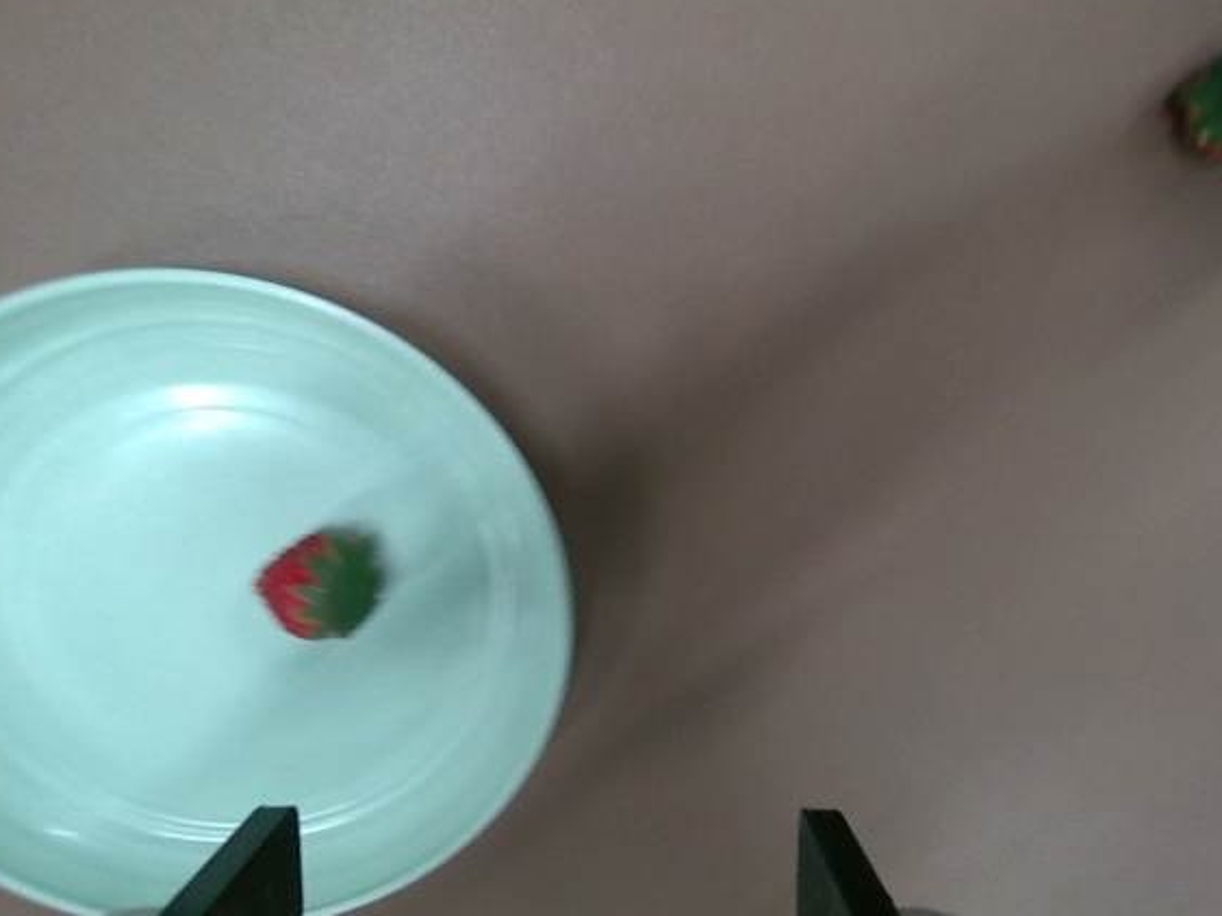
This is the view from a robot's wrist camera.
In reality, the strawberry at [322, 587] is 4 cm wide.
Taking depth into account, the pale mint-green plate at [124, 435] and the strawberry at [322, 587] are 7 cm apart.
Measured from the camera, the pale mint-green plate is 23 cm away.
